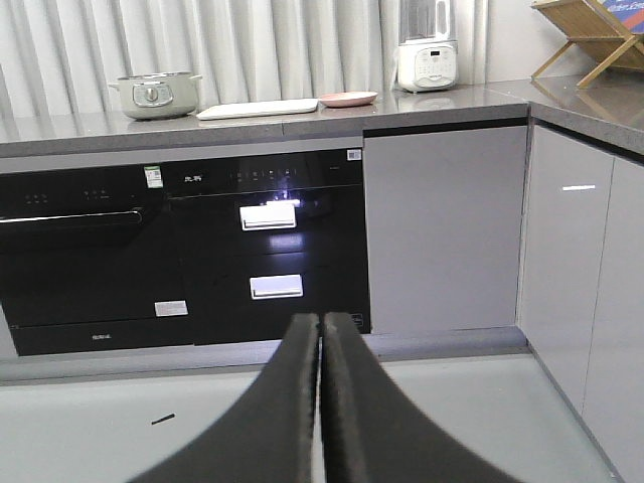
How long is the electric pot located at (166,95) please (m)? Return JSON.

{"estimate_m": 0.24}

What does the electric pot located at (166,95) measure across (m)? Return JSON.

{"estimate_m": 0.14}

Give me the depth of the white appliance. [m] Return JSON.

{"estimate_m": 1.75}

